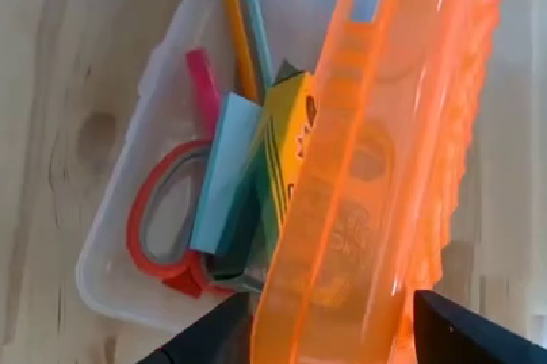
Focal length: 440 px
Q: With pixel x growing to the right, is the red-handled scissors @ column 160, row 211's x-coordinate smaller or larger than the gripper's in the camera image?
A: smaller
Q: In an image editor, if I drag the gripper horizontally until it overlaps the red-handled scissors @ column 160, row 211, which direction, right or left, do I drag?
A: left
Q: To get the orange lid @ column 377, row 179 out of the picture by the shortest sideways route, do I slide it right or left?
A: right
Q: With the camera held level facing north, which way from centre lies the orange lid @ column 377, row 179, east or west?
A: east
